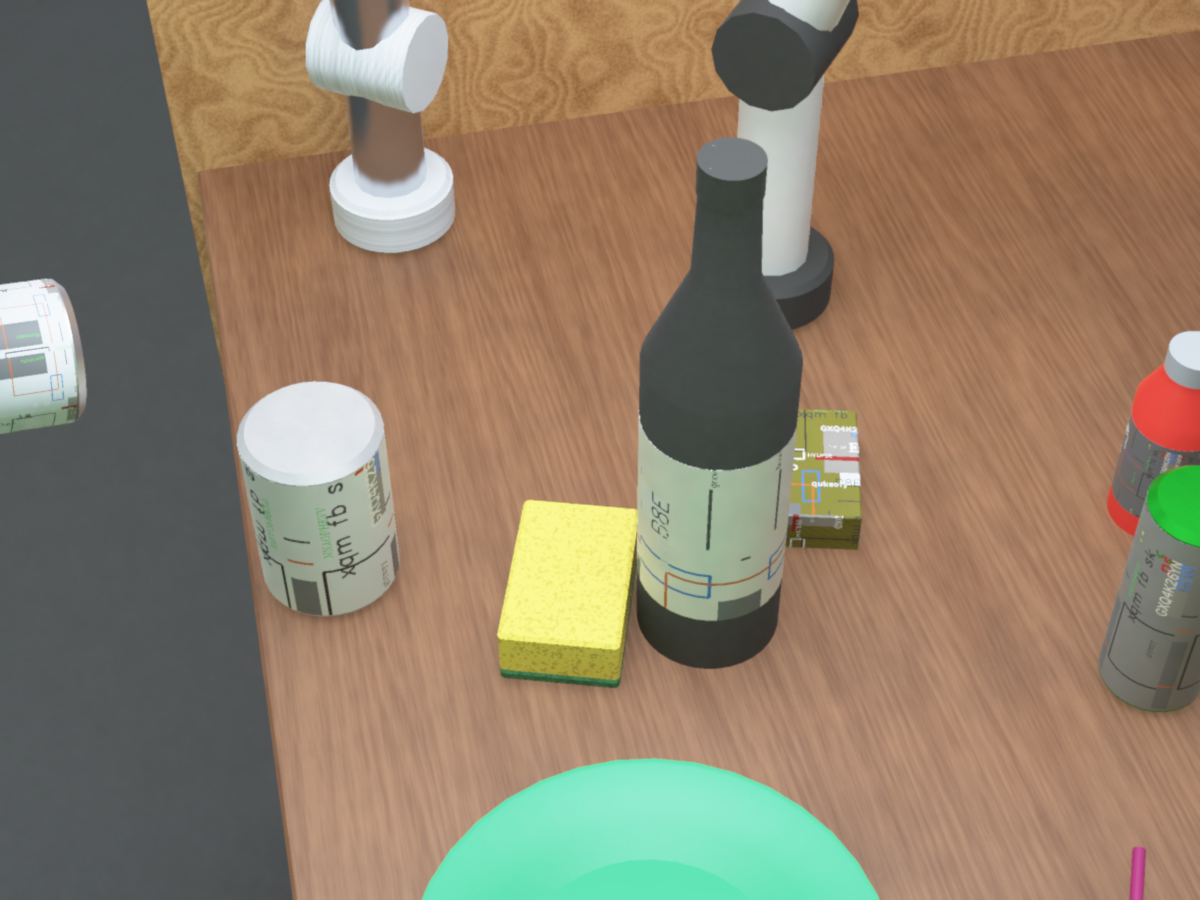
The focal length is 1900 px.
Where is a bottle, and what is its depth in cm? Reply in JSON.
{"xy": [717, 432], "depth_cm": 86.5}
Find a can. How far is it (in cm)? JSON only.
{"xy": [320, 497], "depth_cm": 94.6}
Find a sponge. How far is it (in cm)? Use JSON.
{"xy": [569, 594], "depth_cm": 98.1}
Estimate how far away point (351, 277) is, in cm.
121.0
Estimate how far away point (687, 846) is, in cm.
90.8
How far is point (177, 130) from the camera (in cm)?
126.2
